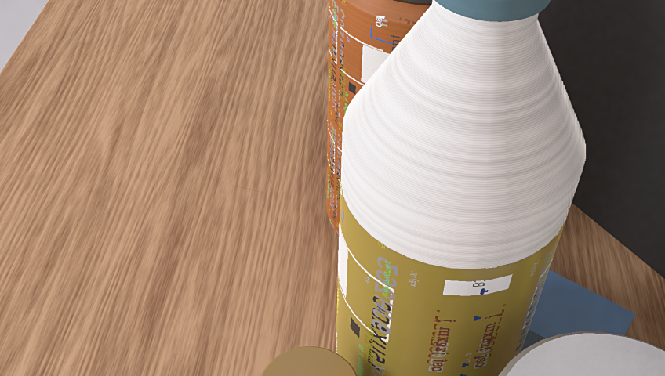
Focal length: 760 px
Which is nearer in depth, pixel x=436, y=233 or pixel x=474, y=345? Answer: pixel x=436, y=233
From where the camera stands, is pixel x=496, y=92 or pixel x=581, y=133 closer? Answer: pixel x=496, y=92
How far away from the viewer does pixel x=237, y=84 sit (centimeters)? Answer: about 45 centimeters
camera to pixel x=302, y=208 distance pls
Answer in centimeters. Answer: about 38 centimeters
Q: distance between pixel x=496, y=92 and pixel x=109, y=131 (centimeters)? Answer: about 29 centimeters
